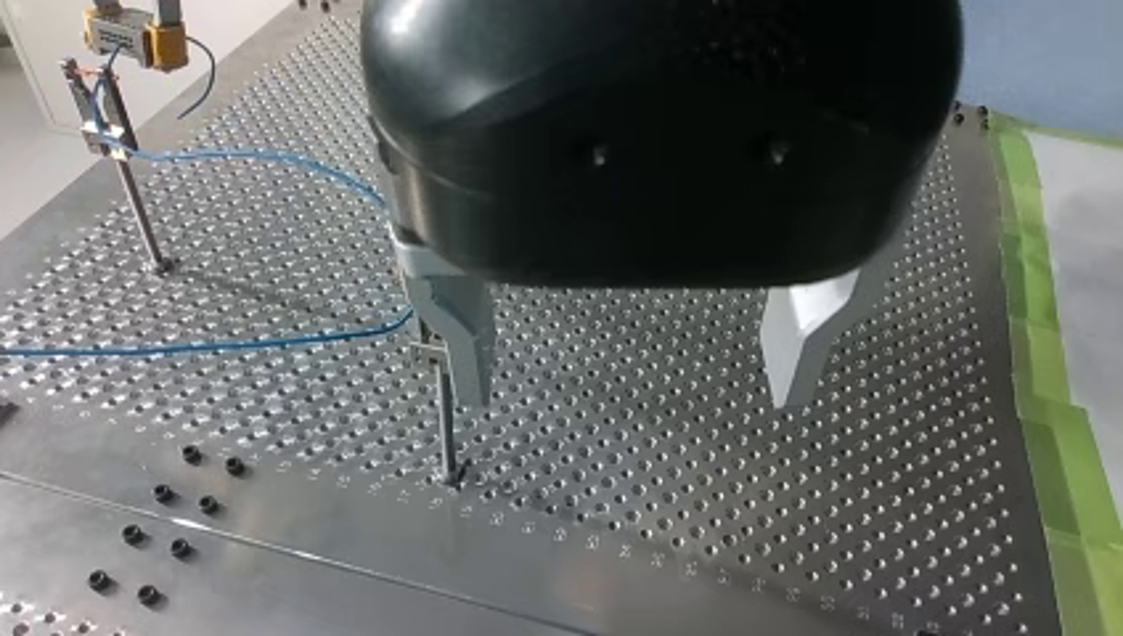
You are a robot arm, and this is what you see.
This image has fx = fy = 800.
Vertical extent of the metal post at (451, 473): 9 centimeters
